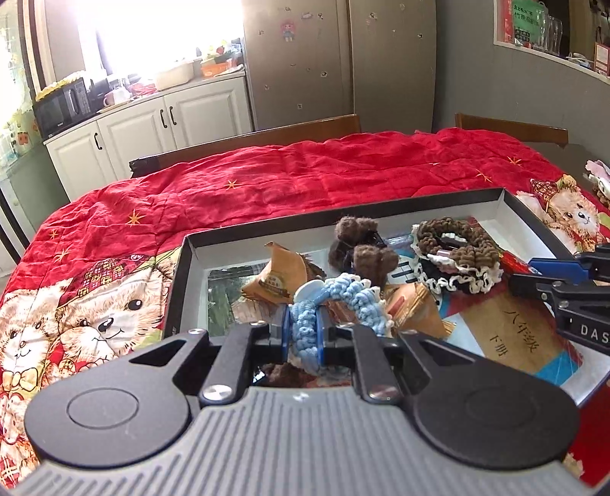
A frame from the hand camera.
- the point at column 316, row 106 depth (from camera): 116 centimetres.
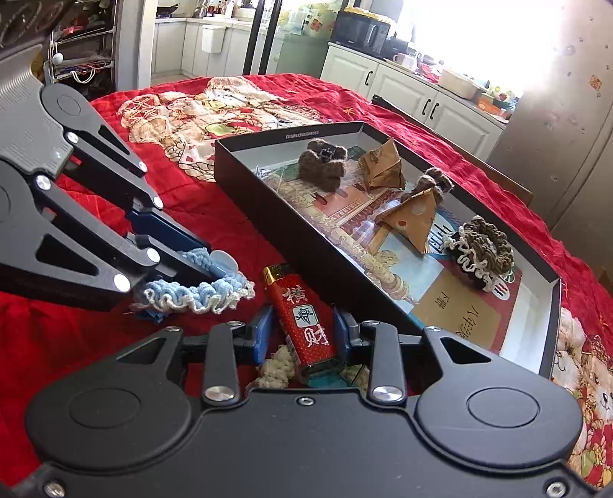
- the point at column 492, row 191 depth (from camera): 41 centimetres.
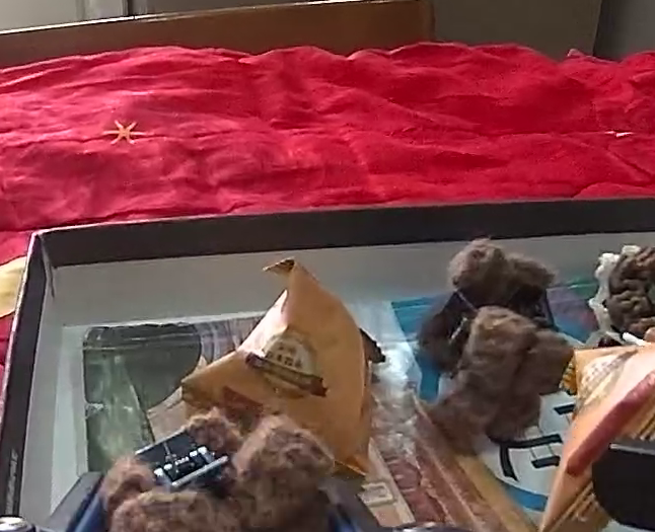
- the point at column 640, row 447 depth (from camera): 14 centimetres.
